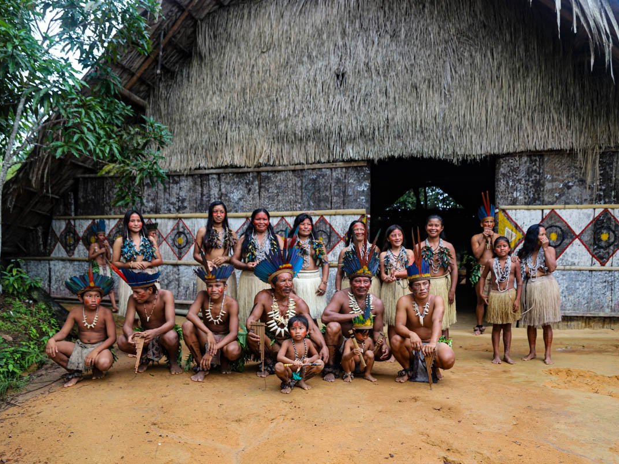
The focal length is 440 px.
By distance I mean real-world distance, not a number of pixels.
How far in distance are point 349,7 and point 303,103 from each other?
1.61 meters

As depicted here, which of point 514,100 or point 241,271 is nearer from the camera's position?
point 241,271

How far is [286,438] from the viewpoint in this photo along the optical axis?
266 cm

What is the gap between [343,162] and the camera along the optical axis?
6639mm

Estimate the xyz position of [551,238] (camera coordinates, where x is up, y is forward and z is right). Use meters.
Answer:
(-0.09, 6.01, 3.35)

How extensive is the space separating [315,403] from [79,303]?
20.8 feet

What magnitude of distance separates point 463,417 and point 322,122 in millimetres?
4772

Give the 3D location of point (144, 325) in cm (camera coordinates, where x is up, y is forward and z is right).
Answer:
(-86, 409, -152)

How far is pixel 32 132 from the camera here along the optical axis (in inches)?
202

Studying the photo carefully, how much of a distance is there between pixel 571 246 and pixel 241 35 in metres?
5.90

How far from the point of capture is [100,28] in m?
5.44

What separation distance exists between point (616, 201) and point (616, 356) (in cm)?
230

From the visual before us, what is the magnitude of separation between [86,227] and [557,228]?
7.48m

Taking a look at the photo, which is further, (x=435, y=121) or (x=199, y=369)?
(x=435, y=121)

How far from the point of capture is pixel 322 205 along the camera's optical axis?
668 centimetres

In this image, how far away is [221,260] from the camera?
476cm

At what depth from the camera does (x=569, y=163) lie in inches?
237

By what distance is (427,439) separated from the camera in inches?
103

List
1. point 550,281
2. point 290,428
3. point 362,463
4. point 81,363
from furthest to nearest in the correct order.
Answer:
point 550,281
point 81,363
point 290,428
point 362,463

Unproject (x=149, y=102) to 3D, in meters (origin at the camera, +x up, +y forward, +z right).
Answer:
(2.17, 7.43, -2.68)

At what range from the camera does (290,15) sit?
6891 millimetres

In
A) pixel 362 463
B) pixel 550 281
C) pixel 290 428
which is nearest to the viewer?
pixel 362 463
